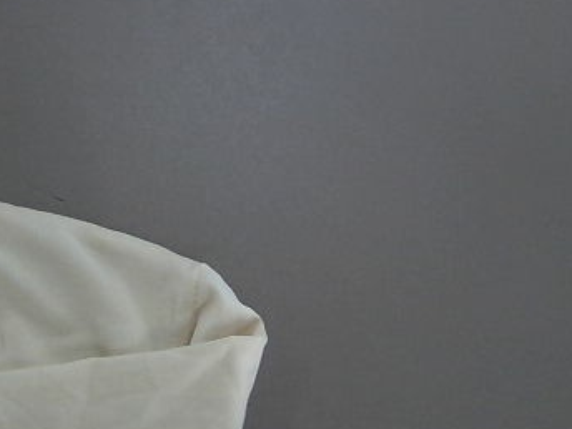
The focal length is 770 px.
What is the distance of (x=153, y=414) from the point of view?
0.31 meters

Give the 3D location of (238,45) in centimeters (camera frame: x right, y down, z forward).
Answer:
(-2.3, -8.2, 36.9)

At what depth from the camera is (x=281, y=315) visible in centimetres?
33.7

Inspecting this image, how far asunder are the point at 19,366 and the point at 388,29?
0.24 m

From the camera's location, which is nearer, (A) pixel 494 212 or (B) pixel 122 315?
(B) pixel 122 315

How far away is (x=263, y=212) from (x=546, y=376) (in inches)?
5.94

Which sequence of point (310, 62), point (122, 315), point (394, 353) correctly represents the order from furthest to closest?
1. point (310, 62)
2. point (394, 353)
3. point (122, 315)

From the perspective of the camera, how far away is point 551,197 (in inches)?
15.60

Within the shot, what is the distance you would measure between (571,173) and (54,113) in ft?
0.85

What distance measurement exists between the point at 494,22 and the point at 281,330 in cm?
21.1

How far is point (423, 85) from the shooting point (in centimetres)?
39.4

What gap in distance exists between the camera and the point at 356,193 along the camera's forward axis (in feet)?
1.20

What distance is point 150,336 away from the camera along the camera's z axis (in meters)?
0.32

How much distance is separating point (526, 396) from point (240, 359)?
0.14 meters

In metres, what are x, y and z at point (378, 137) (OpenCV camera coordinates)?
(0.045, -0.038, 0.377)

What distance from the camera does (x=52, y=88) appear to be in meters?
0.34

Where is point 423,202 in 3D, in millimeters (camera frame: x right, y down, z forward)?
(66, -6, 374)

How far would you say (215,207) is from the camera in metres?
0.34

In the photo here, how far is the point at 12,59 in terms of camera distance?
0.33 meters

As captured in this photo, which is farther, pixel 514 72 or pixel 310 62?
pixel 514 72

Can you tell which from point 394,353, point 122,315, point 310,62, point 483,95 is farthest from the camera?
point 483,95

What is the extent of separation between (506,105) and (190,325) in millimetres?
203

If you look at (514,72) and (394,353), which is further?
(514,72)
